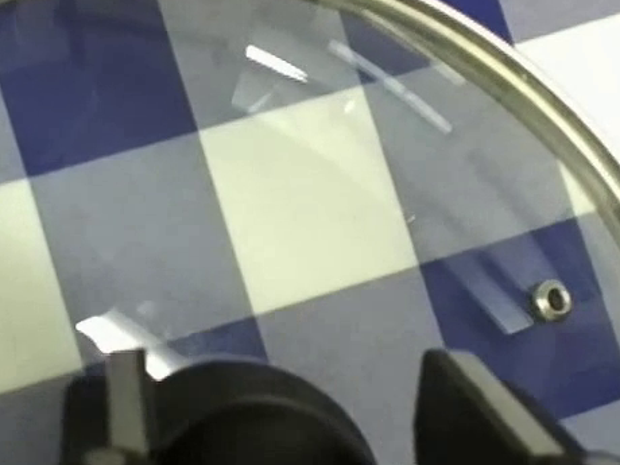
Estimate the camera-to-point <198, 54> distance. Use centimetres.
About 22.7 cm.
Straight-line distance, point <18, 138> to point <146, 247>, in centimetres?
About 3.7 cm.
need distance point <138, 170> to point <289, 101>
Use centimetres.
About 3.9 cm.
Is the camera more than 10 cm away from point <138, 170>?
Yes.
